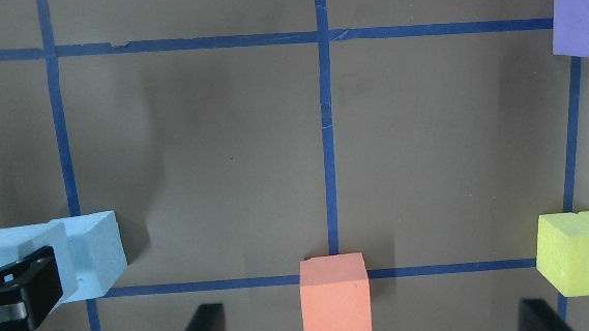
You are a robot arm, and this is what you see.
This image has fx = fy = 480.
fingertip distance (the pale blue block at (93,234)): 13.5 inches
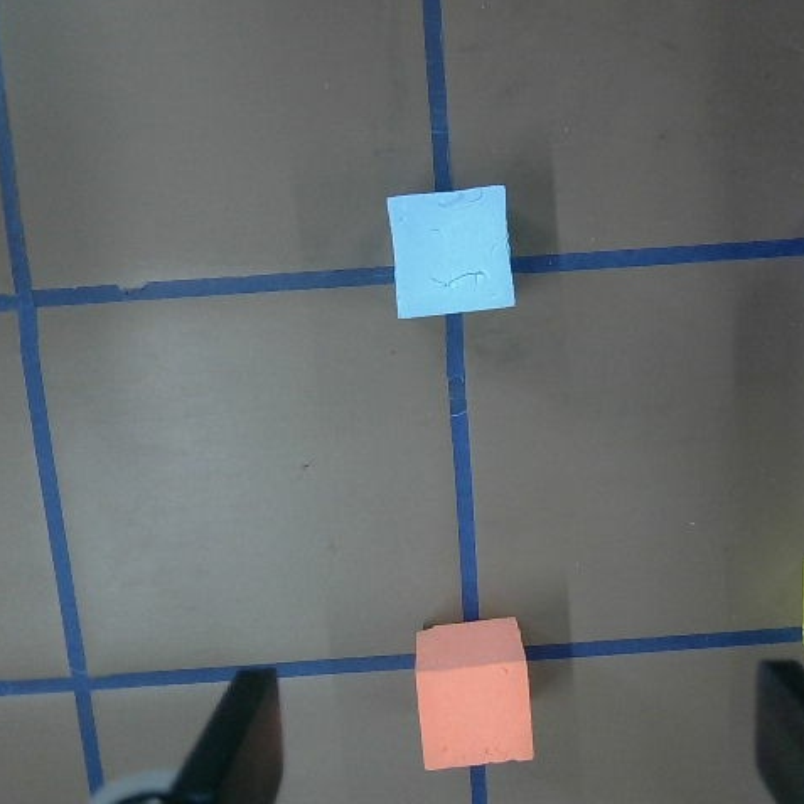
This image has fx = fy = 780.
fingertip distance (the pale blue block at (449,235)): 10.6 inches
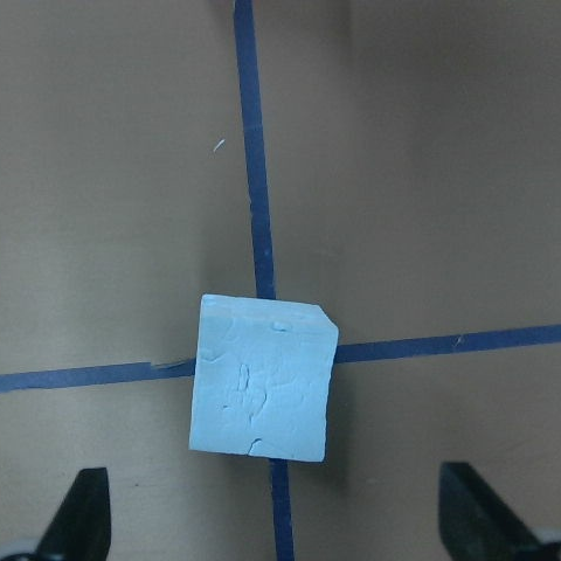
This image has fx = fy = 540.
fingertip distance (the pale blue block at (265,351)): 3.1 inches
